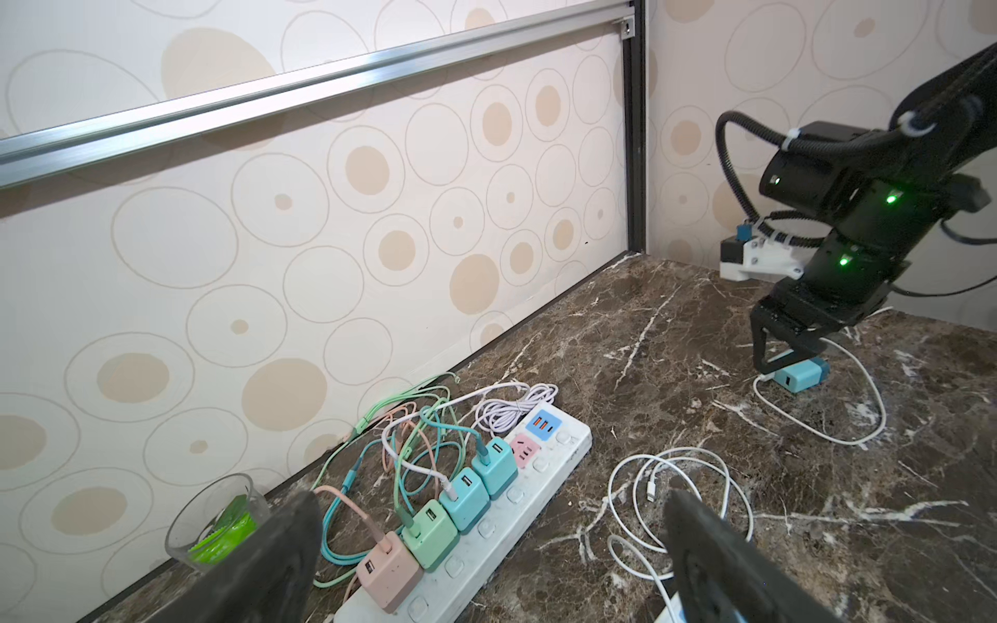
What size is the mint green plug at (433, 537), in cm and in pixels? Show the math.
Real size: about 4.7 cm
Edges: (414, 517), (448, 553)
Size in pixels = sqrt((448 - 414)^2 + (553 - 517)^2) = 50 px
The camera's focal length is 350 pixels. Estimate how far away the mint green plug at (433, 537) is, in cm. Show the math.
Depth = focal length * real size / size in pixels = 350 * 4.7 / 50 = 32.9 cm
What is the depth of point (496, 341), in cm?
66.4
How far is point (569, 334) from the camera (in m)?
0.605
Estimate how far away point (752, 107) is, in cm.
56.5
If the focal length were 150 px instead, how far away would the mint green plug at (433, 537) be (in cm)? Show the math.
Depth = focal length * real size / size in pixels = 150 * 4.7 / 50 = 14.1 cm
